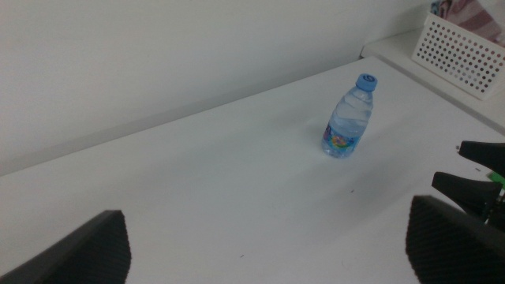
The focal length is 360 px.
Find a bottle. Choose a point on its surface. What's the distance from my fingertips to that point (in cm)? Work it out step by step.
Where the fingertips would meet: at (264, 234), depth ≈ 11.9 cm
Bottle: at (348, 123), depth ≈ 61.4 cm
Forward = object depth - fingertip depth = 61.4 - 11.9 = 49.5 cm
Right of the fingertips ≈ 16.0 cm
Down from the fingertips ≈ -6.3 cm
Total distance = √(forward² + right² + down²) = √(49.5² + 16.0² + (-6.3)²) = 52.4 cm
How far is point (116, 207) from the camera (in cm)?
54.5
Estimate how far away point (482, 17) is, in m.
0.90
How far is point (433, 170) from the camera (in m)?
0.68
